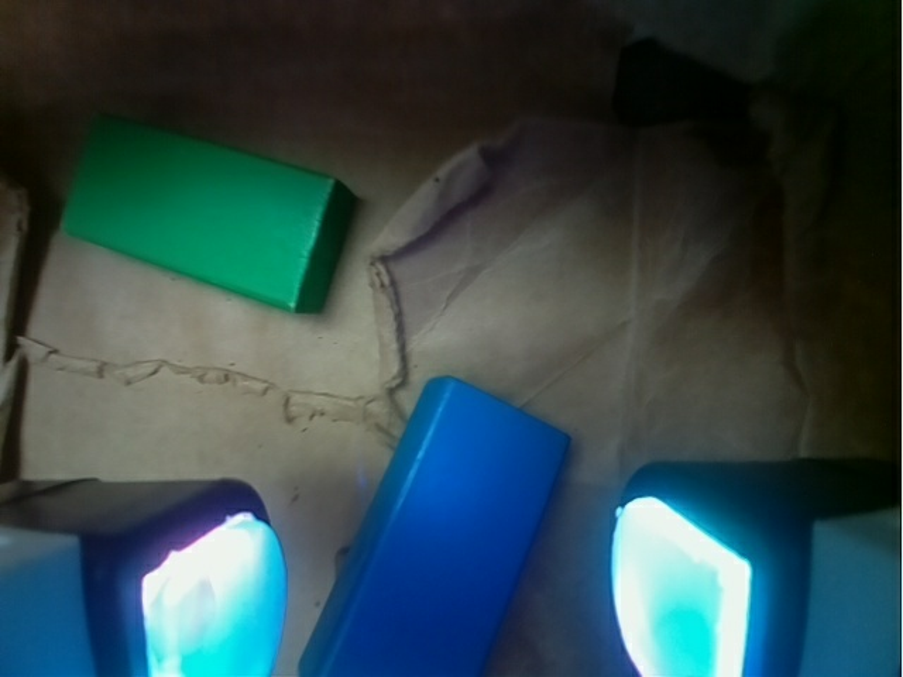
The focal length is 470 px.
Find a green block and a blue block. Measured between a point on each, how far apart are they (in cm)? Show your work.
Green block: at (246, 224), depth ≈ 9.6 cm
Blue block: at (421, 593), depth ≈ 8.3 cm
Difference across the image ≈ 7.9 cm
Depth difference = 9.6 - 8.3 = 1.3 cm
Straight-line distance = √(difference across the image² + depth difference²) = √(7.9² + 1.3²) = 8.0 cm
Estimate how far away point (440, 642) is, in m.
0.084
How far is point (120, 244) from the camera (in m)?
0.100
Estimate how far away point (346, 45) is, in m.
0.106
